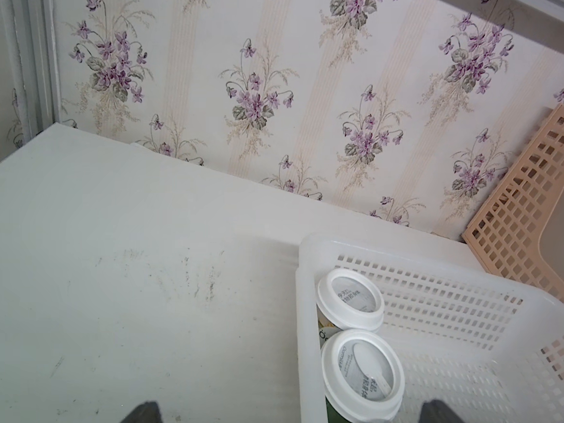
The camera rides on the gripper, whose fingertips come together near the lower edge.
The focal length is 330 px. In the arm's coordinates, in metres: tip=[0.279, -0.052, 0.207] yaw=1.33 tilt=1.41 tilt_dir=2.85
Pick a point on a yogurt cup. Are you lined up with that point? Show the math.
Yogurt cup: pixel (361, 366)
Where the gripper would land if lowered vertically: below the image
Gap right in the image ≈ 0.099 m
Gap up in the image ≈ 0.107 m
Image right, in the arm's axes = (cos(yaw), sin(yaw)) = (cos(1.33), sin(1.33)) = (0.238, 0.971)
Image up, in the arm's axes = (-sin(yaw), cos(yaw)) = (-0.971, 0.238)
Move = gap right × image right + gap up × image up = 0.099 × (0.238, 0.971) + 0.107 × (-0.971, 0.238) = (-0.080, 0.122) m
Target = tip + move = (0.279, -0.052) + (-0.080, 0.122) = (0.199, 0.070) m
Length of the move = √((-0.080)² + 0.122²) = 0.146 m
Lined up (within 0.02 m)? 0.146 ≥ 0.02, so no
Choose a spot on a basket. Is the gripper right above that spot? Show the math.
Basket: pixel (497, 352)
Where the gripper would land if lowered vertically: below the image
Gap right in the image ≈ 0.330 m
Gap up in the image ≈ 0.200 m
Image right, in the arm's axes = (cos(yaw), sin(yaw)) = (cos(1.33), sin(1.33)) = (0.238, 0.971)
Image up, in the arm's axes = (-sin(yaw), cos(yaw)) = (-0.971, 0.238)
Move = gap right × image right + gap up × image up = 0.330 × (0.238, 0.971) + 0.200 × (-0.971, 0.238) = (-0.116, 0.368) m
Target = tip + move = (0.279, -0.052) + (-0.116, 0.368) = (0.163, 0.316) m
Length of the move = √((-0.116)² + 0.368²) = 0.386 m
Lined up (within 0.02 m)? 0.386 ≥ 0.02, so no
